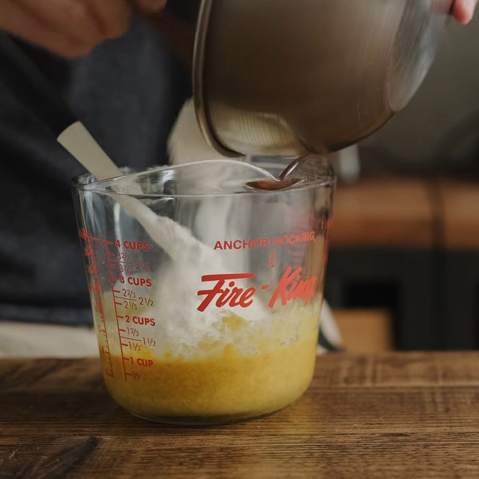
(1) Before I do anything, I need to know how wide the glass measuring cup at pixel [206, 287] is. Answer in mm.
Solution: 148 mm
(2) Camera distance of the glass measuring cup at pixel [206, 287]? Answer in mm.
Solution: 619 mm
